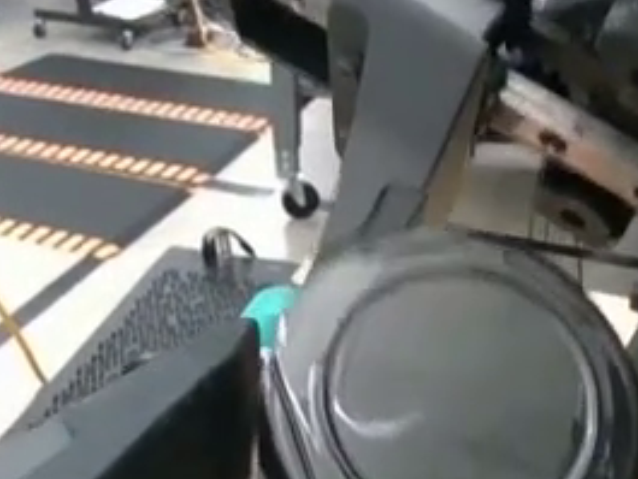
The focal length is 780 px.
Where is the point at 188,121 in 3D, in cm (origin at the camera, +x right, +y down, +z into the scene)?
(-52.8, -48.9, 329.5)

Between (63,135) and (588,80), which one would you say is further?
(63,135)

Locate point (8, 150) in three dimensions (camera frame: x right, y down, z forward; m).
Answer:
(-1.163, -0.338, 3.067)

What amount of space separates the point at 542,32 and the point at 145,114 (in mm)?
3369

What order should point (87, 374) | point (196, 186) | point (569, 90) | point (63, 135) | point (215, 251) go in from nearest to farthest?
point (569, 90) < point (87, 374) < point (215, 251) < point (196, 186) < point (63, 135)

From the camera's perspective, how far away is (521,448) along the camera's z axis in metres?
0.083

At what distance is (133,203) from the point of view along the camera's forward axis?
2.677m

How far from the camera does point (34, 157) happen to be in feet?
9.834

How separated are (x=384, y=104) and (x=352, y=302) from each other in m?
0.047

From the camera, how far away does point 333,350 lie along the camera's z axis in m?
0.089

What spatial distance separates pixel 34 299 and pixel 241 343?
2.237 m

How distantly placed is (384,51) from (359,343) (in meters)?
0.057

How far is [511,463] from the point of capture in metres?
0.083

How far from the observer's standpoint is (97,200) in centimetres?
269.8

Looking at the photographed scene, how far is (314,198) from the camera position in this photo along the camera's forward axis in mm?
2576

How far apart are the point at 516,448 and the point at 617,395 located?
1.4 cm

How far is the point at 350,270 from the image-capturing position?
0.094 m

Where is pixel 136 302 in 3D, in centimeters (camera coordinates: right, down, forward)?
(-26.1, 9.0, 116.4)

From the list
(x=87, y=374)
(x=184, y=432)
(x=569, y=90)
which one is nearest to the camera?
(x=184, y=432)

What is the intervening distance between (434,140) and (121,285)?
86.54 inches

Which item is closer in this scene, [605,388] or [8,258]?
[605,388]

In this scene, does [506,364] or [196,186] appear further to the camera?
[196,186]

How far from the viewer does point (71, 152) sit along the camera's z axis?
9.963 feet
